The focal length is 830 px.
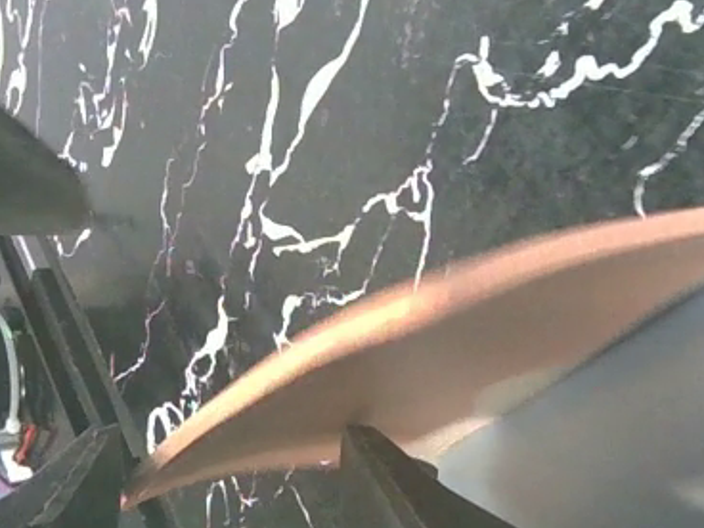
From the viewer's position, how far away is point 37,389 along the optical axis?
0.401 m

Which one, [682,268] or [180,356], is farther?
[180,356]

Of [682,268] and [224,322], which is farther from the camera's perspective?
[224,322]

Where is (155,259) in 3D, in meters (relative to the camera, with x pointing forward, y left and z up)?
(0.303, 0.073, 0.002)

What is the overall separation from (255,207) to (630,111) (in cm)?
12.2

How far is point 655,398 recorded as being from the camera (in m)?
0.153

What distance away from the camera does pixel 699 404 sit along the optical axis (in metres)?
0.147

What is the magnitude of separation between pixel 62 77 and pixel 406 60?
222mm

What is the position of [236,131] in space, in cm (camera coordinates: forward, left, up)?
(25.6, 3.6, 4.0)

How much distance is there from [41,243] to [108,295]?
3.37 inches

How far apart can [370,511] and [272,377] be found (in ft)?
0.098

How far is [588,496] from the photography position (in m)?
0.164

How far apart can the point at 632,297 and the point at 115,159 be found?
0.237m

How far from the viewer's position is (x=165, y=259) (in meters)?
0.298

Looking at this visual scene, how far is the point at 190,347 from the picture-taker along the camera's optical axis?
11.25 inches

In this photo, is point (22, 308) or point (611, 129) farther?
point (22, 308)

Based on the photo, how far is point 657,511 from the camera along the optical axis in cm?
15.3

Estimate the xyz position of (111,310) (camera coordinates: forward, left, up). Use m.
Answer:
(0.338, 0.101, -0.020)

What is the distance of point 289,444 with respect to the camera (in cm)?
15.2

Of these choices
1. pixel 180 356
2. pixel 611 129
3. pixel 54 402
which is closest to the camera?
pixel 611 129

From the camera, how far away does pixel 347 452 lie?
0.128 meters

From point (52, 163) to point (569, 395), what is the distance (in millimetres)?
116

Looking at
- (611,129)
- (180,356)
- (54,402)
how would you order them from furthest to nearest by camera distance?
(54,402) → (180,356) → (611,129)
